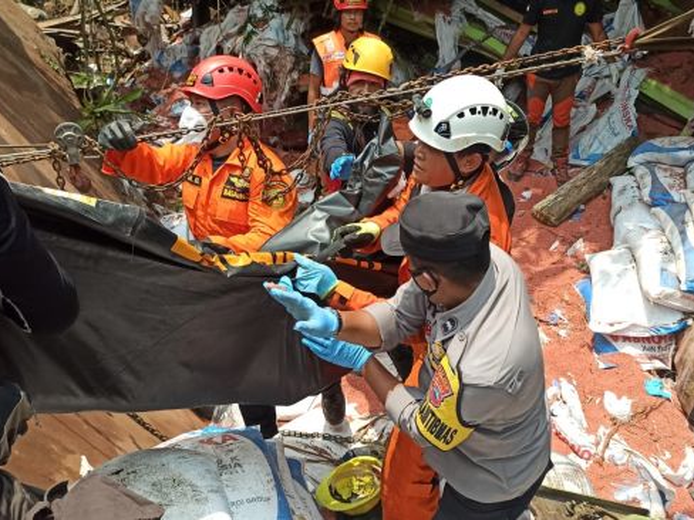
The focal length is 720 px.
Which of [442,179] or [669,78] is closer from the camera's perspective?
[442,179]

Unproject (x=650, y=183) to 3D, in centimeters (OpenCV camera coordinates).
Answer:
(233, -58, 552)

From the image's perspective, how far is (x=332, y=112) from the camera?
4.07 meters

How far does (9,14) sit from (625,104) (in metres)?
6.08

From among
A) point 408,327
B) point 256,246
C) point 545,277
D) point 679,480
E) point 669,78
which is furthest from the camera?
point 669,78

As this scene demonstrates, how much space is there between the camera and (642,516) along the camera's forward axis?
124 inches

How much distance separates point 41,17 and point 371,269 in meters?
7.71

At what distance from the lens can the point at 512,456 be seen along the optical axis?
235 cm

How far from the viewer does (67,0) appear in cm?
983

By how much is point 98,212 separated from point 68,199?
0.10 meters

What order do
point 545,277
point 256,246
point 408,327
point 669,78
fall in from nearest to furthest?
point 408,327
point 256,246
point 545,277
point 669,78

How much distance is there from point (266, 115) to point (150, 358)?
1.10 meters

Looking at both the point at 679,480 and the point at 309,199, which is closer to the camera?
the point at 679,480

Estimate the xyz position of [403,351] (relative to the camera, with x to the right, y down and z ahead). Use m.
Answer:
(0.30, 0.49, 3.87)

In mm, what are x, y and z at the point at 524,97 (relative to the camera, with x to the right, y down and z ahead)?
(1766, -1624, 7196)

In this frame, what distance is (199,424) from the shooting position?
4.30 m

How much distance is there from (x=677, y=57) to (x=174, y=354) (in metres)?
6.23

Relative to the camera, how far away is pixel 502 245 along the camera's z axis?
298 centimetres

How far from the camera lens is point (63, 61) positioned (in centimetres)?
788

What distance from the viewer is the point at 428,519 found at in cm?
278

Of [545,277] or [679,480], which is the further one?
[545,277]

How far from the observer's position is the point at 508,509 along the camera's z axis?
8.17ft

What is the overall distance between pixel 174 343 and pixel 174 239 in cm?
42
